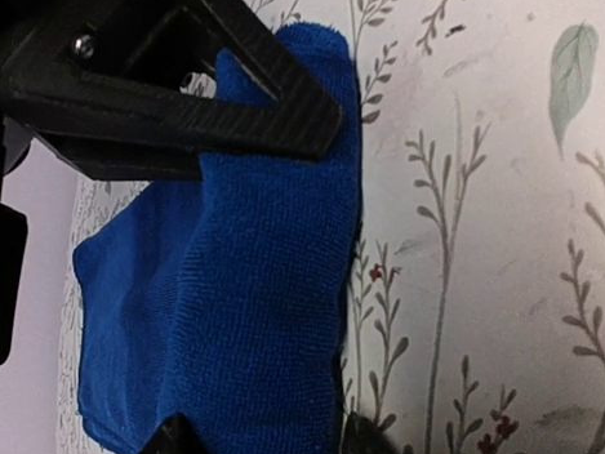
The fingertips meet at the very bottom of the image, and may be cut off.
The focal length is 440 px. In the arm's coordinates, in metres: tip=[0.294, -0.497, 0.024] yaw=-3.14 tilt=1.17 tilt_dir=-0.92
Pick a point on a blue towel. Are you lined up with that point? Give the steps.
Blue towel: pixel (212, 281)
Where the gripper would land if it went straight down: (266, 436)
Offset right in the image ≈ 0.003 m
Offset up in the image ≈ 0.035 m
Image right, in the arm's axes = (cos(yaw), sin(yaw)) = (cos(-3.14), sin(-3.14)) = (-1.000, -0.002)
Image up, in the arm's axes = (-sin(yaw), cos(yaw)) = (0.002, -1.000)
Move = offset right * image right + offset up * image up = 0.003 * (-1.000, -0.002) + 0.035 * (0.002, -1.000) = (-0.003, -0.035) m
Target = tip + move = (0.294, -0.497) + (-0.003, -0.035) = (0.291, -0.532) m
Distance to move = sqrt((-0.003)^2 + (-0.035)^2) = 0.035 m
Lined up (within 0.02 m)? 0.035 >= 0.02, so no
